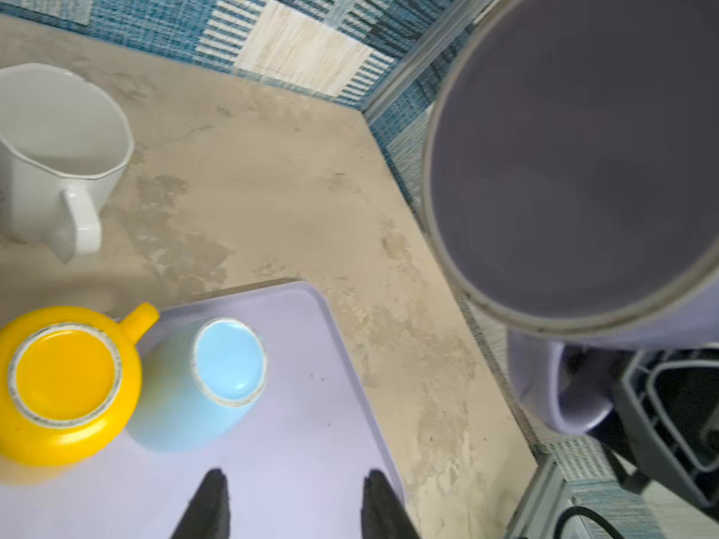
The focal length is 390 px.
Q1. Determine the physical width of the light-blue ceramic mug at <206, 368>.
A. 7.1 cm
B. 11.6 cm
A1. A

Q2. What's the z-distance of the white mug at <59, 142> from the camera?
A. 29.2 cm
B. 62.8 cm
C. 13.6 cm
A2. A

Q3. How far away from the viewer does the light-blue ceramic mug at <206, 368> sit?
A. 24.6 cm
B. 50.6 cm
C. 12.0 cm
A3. A

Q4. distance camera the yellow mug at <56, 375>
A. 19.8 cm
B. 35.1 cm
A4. A

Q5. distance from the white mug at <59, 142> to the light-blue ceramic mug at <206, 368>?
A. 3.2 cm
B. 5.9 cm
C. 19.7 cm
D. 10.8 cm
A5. C

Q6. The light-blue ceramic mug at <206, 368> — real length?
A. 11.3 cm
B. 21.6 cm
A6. A

